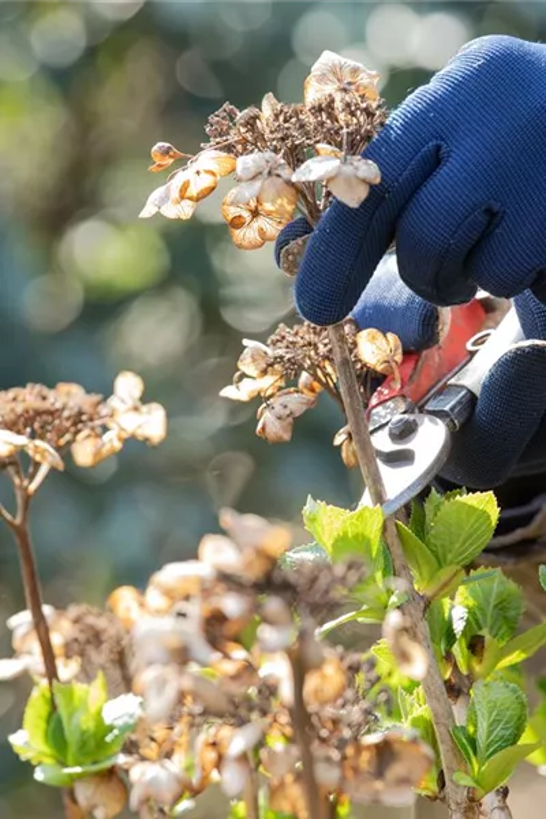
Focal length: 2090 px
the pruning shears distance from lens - 38.4 in
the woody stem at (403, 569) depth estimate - 34.1 in
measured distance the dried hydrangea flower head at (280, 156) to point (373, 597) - 7.2 in
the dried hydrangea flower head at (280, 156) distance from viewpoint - 33.2 in
